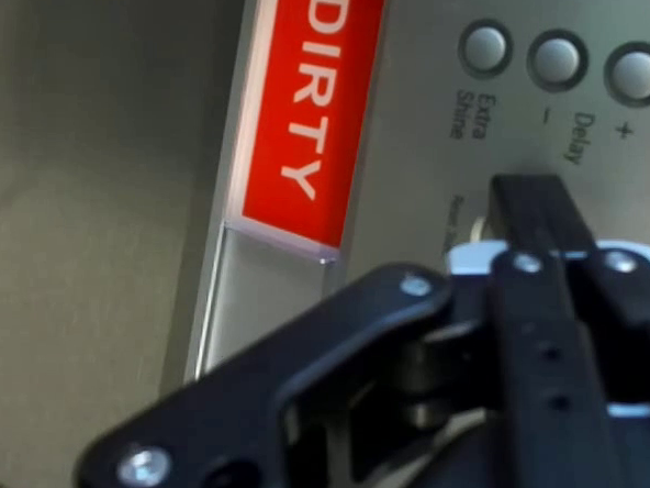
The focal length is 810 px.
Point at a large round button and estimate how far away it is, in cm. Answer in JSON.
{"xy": [559, 55], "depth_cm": 17.6}
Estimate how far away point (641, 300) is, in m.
0.115
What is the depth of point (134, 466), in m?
0.085
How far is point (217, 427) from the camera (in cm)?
9.1
